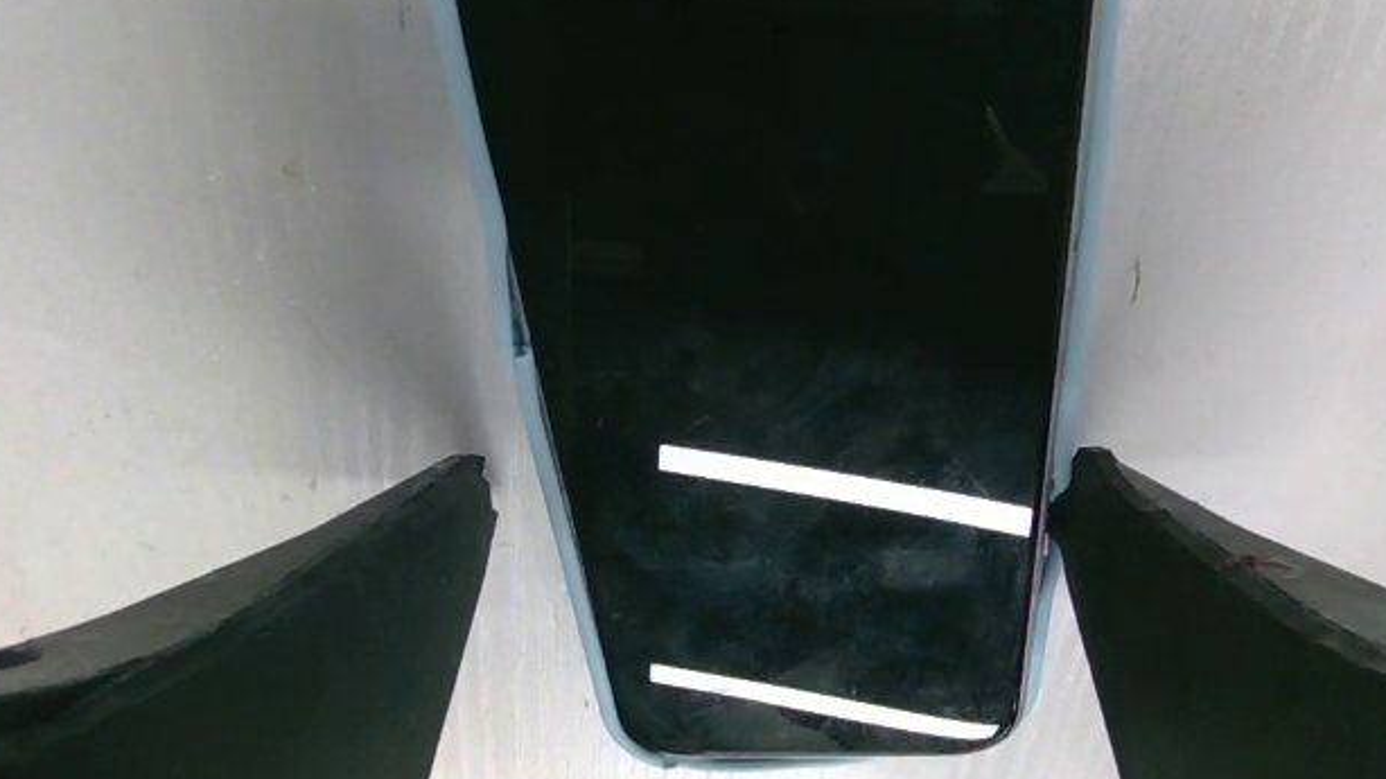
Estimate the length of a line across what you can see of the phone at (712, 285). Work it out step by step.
Real size ≈ 8.4 cm
Edge pixels: (497, 285), (1093, 285)
Apparent size = 1093 - 497 = 596 px
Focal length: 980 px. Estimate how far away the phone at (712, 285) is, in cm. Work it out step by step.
Distance = focal length · real size / apparent size = 980 · 8.4 / 596 = 13.8 cm
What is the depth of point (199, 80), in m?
0.12
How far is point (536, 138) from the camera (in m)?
0.12
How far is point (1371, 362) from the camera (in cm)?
15.1
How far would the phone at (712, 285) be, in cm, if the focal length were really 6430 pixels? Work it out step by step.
Distance = focal length · real size / apparent size = 6430 · 8.4 / 596 = 90.6 cm
